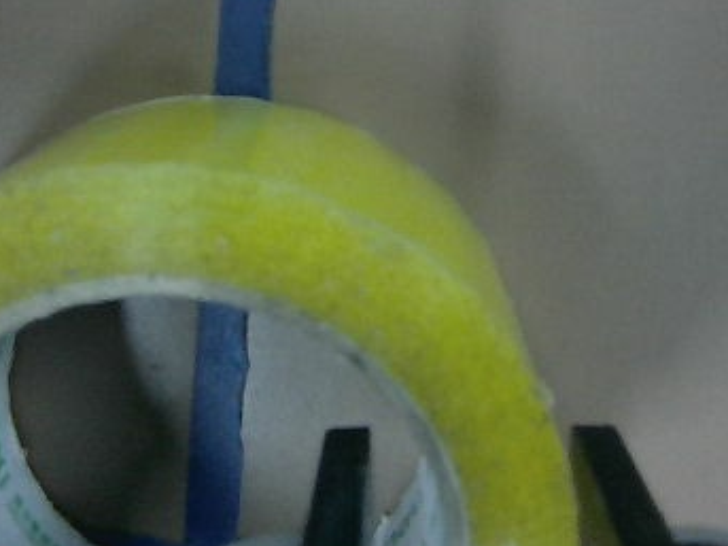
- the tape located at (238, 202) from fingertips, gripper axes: 3 cm to the left, 5 cm up, 4 cm back
